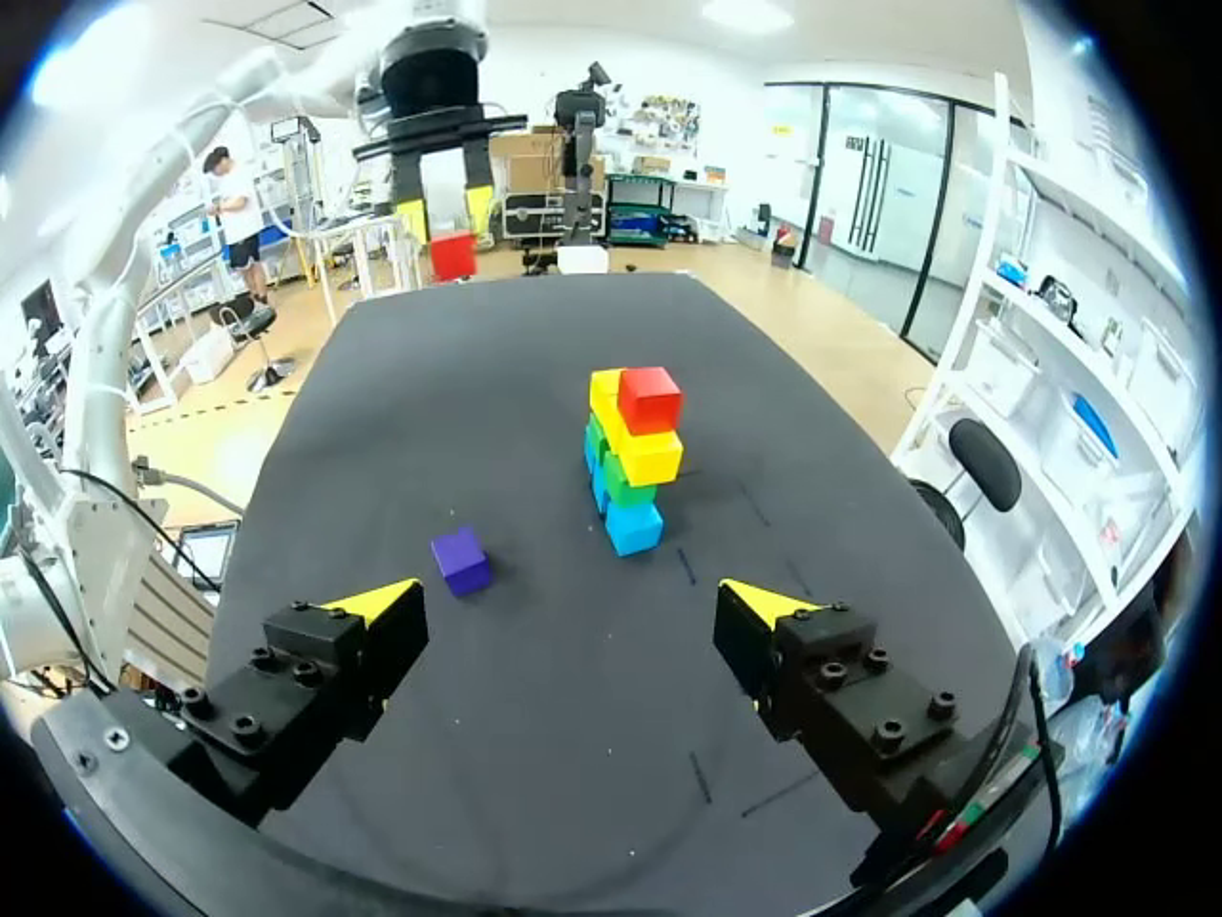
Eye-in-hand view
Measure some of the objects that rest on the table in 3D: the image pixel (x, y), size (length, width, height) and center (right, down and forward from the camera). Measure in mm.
1. purple cube: [461, 560], [33, 30, 30], [-97, 73, 250] mm

